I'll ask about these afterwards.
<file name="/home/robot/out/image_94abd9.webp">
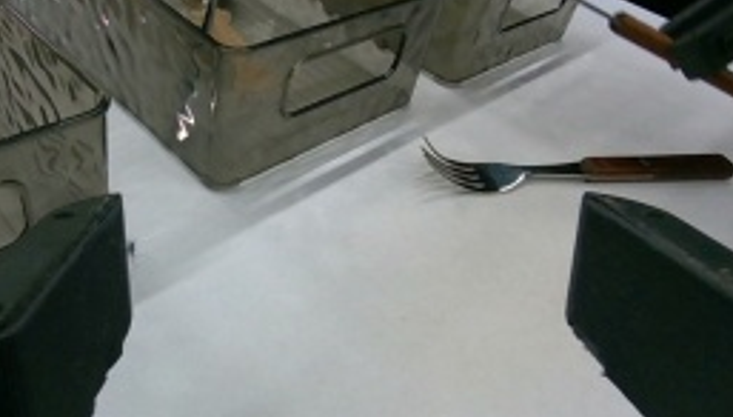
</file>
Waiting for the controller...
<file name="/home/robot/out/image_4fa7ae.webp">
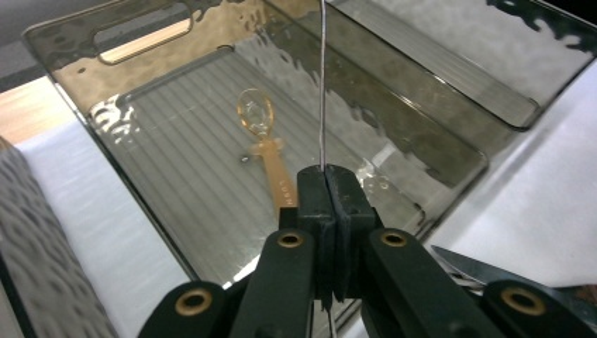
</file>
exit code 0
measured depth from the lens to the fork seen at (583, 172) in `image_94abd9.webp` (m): 0.354
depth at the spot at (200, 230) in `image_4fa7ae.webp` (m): 0.211
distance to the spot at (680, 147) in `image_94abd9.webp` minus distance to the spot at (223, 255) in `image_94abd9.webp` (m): 0.149
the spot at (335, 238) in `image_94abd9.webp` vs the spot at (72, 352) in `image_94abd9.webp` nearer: spot at (72, 352) in `image_94abd9.webp`
